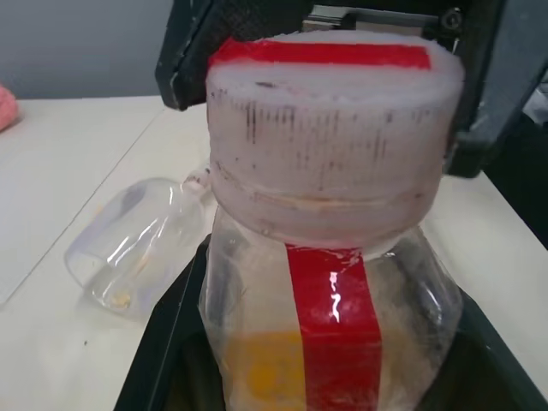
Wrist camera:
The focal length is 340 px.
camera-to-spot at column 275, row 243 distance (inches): 2.4
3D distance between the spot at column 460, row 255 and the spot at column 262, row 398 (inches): 9.5
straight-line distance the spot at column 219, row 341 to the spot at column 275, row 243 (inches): 0.8
